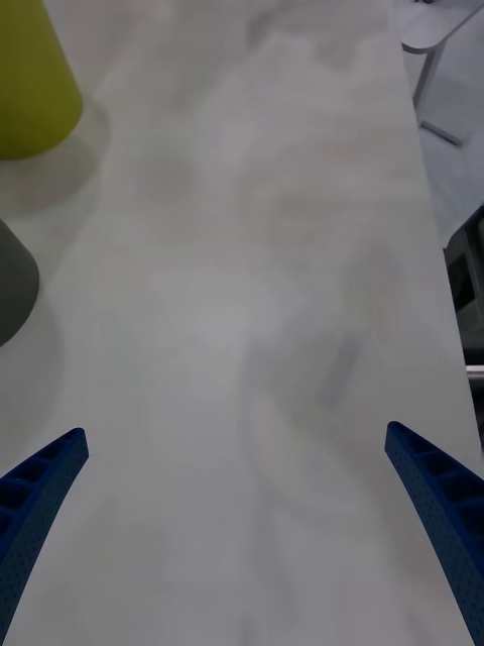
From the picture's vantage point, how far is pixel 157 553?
324 millimetres

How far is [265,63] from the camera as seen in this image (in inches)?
20.70

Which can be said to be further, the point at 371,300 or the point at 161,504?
the point at 371,300

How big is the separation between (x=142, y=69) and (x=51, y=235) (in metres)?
0.282

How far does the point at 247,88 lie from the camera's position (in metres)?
0.512

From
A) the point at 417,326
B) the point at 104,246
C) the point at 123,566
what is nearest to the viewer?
the point at 123,566

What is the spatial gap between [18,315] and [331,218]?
34.4 centimetres

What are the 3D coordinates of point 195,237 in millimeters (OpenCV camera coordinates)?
(-50, -96, 434)

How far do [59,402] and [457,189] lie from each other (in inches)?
60.33

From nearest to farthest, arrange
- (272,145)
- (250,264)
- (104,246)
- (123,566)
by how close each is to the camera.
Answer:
(123,566)
(250,264)
(104,246)
(272,145)

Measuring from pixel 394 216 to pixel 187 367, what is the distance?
269mm

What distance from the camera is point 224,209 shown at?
0.444 m

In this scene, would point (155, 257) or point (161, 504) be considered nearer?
point (161, 504)

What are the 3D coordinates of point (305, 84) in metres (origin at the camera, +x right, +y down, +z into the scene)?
(0.083, -0.309, 0.504)

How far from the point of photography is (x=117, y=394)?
1.238ft

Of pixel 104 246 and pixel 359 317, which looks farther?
pixel 104 246

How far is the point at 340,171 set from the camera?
44.8 cm

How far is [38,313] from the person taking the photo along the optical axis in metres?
0.420

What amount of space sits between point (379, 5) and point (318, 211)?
1.171ft

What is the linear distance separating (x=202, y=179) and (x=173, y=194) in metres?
0.038

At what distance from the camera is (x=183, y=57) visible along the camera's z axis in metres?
0.549

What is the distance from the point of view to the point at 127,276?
1.395ft

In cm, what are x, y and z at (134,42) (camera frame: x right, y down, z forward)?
(-15.4, -41.1, 57.1)
